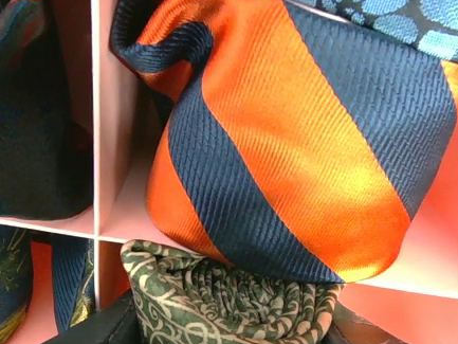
To move the necktie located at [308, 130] toward the middle of the image, do I slide it right or left? Format: JSON

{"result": "left"}

Would the necktie sit on the left once the photo is rotated through 180 degrees? Format: JSON

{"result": "yes"}

